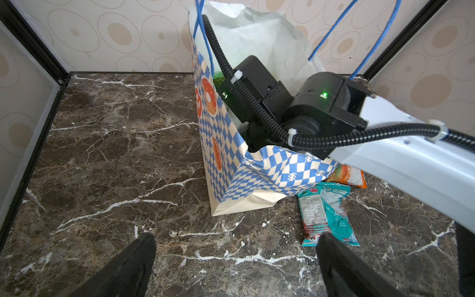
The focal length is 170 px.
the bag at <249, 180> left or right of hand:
right
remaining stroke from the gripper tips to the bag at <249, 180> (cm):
10.2
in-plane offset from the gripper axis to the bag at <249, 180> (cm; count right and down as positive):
(1.7, 3.6)
